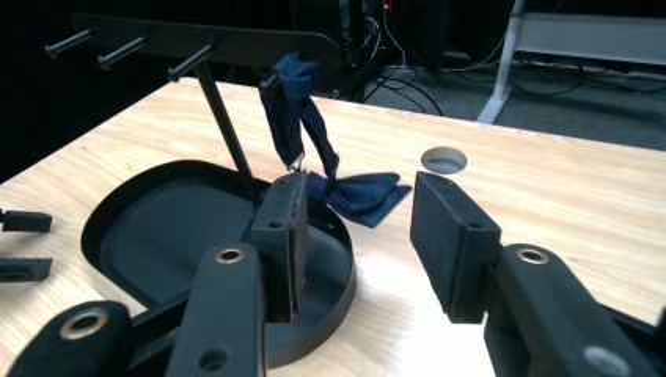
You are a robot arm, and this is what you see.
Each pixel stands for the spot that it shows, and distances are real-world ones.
As the crow flies, pixel (492, 303) to pixel (511, 175) is 31.8 cm.
In this image, the depth of pixel (511, 175) is roughly 35.0 cm.
In this image, the depth of pixel (150, 288) is roughly 31.2 cm.
From where the picture was taken, pixel (492, 303) is about 7.2 cm away.
The estimated depth of pixel (102, 104) from the camera is 102.8 cm.
Between pixel (373, 335) and pixel (412, 18), the distance is 168.7 cm.
